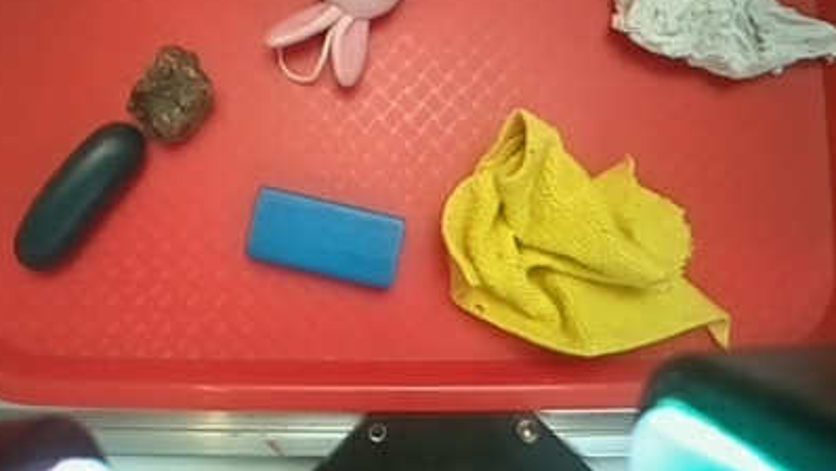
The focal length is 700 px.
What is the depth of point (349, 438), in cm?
26.6
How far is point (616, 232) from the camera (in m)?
0.252
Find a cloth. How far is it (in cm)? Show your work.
Position in the image: (568, 244)
Edges: (551, 350), (634, 169)
Apparent size = √((634 − 551)² + (350 − 169)²) = 199 px
Real size ≈ 7.7 cm
Depth = focal length × real size / apparent size = 700 × 7.7 / 199 = 27.1 cm
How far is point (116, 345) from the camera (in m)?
0.278
